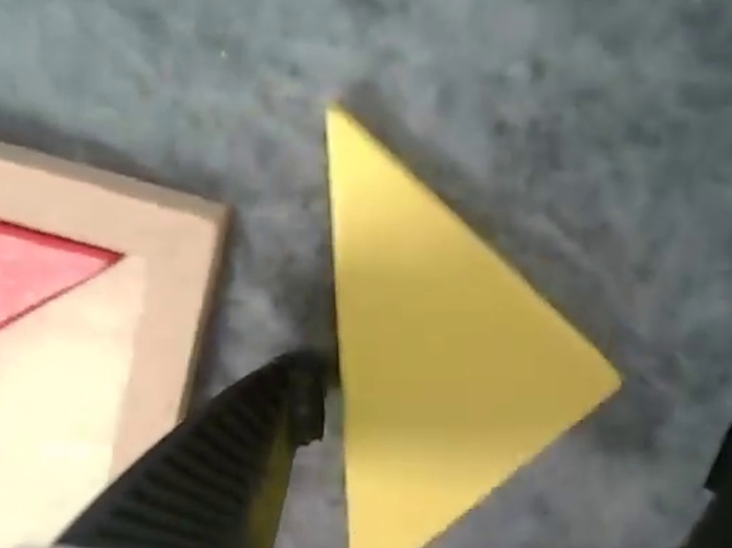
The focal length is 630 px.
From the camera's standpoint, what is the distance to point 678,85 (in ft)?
0.324

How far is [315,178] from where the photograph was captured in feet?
0.340

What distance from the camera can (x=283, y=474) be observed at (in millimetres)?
105

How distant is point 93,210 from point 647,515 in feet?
0.384

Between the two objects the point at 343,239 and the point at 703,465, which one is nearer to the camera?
the point at 343,239

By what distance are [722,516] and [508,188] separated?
56 millimetres

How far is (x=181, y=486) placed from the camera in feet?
0.282

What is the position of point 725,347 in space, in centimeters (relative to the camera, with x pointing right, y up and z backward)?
(6.5, -1.3, -11.4)

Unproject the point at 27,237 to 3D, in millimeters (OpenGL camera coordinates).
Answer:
(-52, 6, -97)

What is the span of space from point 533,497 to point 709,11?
9.1cm

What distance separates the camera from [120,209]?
9.6cm

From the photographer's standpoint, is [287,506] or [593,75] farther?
[287,506]

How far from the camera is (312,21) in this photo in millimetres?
96

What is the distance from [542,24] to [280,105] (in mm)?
42

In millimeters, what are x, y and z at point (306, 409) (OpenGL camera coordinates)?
(-10, -23, -108)

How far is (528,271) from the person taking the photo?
0.357ft

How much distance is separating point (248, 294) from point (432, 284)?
32 mm

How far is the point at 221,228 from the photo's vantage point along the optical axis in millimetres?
101

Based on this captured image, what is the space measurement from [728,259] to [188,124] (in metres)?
0.094

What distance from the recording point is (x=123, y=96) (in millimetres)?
100

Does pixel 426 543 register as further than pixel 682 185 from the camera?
Yes
